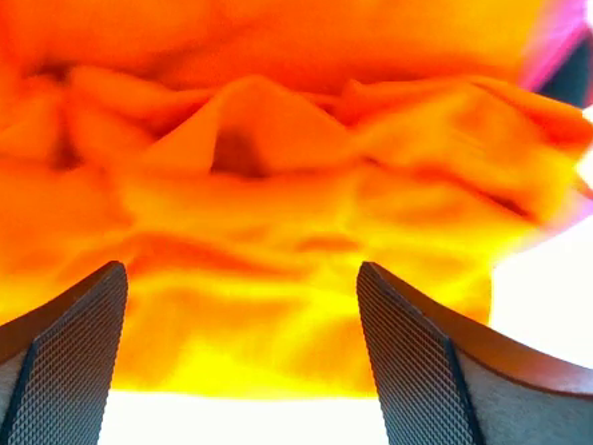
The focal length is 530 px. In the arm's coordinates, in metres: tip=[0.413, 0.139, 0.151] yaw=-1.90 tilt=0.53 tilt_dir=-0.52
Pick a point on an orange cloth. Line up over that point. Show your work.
Orange cloth: at (243, 92)
Going straight down, the gripper lands at: (233, 244)
Gap right in the picture ≈ 0.002 m
Gap up in the picture ≈ 0.049 m
Picture right, in the arm's axes = (cos(yaw), sin(yaw)) = (cos(-1.90), sin(-1.90)) = (-0.323, -0.946)
Picture up, in the arm's axes = (-sin(yaw), cos(yaw)) = (0.946, -0.323)
Move = gap right × picture right + gap up × picture up = 0.002 × (-0.323, -0.946) + 0.049 × (0.946, -0.323) = (0.046, -0.018) m
Target = tip + move = (0.413, 0.139) + (0.046, -0.018) = (0.459, 0.121) m
Length of the move = √(0.046² + (-0.018)²) = 0.049 m
Already lined up (within 0.02 m)? 0.049 ≥ 0.02, so no
